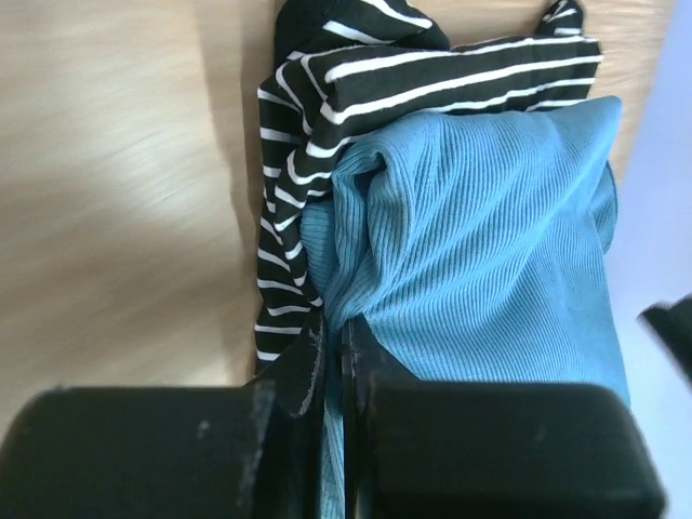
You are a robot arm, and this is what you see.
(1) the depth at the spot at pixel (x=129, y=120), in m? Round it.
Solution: ~0.09 metres
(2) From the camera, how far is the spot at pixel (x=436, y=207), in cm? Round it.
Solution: ~14 centimetres
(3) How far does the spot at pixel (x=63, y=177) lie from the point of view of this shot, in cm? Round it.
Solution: ~9 centimetres
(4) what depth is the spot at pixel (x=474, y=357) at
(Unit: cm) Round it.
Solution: ~15 centimetres
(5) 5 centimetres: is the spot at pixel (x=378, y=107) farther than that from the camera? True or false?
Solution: True
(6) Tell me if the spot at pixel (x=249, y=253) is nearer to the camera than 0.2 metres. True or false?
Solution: True
